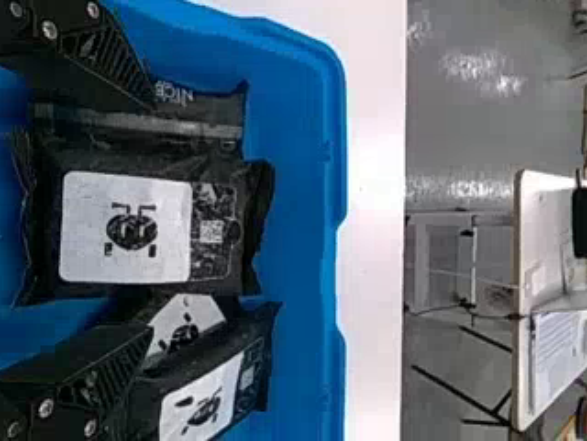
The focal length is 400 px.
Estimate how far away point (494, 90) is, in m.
2.39
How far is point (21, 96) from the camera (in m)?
0.21
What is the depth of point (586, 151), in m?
3.75
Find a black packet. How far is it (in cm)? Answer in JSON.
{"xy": [228, 182], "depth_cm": 23.9}
